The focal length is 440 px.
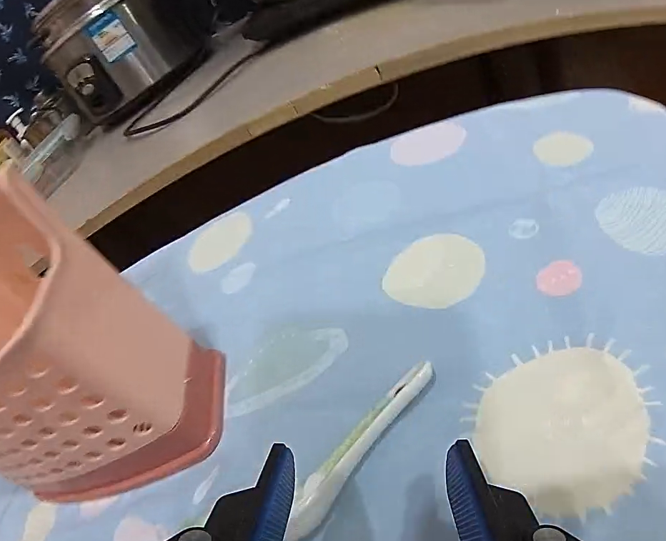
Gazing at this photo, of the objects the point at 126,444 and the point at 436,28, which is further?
the point at 436,28

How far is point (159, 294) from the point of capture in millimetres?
292

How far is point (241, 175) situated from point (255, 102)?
7.4cm

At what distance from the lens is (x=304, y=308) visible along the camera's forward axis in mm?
216

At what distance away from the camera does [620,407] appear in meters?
0.118

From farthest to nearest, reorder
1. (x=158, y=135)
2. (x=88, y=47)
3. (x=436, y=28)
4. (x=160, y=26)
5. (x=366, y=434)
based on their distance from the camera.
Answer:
(x=160, y=26)
(x=88, y=47)
(x=158, y=135)
(x=436, y=28)
(x=366, y=434)

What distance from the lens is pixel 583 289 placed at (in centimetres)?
15.5

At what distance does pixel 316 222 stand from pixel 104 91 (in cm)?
53.2

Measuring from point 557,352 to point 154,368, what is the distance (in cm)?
15.9

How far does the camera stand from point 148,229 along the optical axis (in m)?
0.436

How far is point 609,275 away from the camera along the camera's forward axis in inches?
6.02

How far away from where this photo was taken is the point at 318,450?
0.160 m

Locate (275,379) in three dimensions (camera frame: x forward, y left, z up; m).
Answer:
(0.194, 0.026, -0.048)

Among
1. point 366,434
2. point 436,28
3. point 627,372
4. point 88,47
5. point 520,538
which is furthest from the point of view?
point 88,47

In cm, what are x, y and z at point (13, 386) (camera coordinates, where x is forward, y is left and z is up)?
(13.4, 12.5, -3.8)

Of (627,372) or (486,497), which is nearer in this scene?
(486,497)

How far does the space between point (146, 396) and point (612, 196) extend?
0.737ft

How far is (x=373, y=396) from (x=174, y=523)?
108 mm

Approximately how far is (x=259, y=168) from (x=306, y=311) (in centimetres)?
23.9

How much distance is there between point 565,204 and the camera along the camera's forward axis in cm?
18.9

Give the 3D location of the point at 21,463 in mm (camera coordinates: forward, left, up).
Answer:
(178, 171, -93)

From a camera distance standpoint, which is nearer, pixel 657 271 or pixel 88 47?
pixel 657 271

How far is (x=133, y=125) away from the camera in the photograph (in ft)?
1.868
